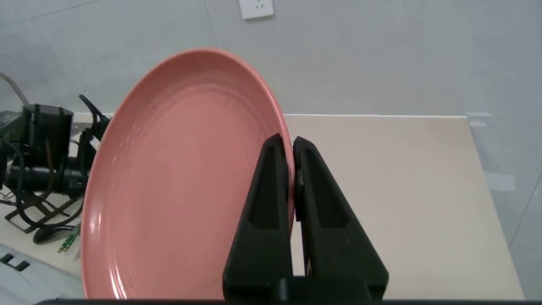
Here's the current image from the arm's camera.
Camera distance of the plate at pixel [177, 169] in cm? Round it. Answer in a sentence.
I'd estimate 17 cm.
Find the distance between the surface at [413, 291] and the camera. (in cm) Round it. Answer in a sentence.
Its depth is about 33 cm.
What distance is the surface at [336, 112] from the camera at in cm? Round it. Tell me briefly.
Roughly 74 cm from the viewpoint.
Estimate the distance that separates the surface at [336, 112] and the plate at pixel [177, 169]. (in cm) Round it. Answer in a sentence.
I get 63 cm.
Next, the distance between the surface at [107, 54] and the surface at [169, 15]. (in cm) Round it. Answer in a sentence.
The distance is about 35 cm.
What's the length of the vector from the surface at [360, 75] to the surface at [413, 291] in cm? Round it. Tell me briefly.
About 48 cm apart.
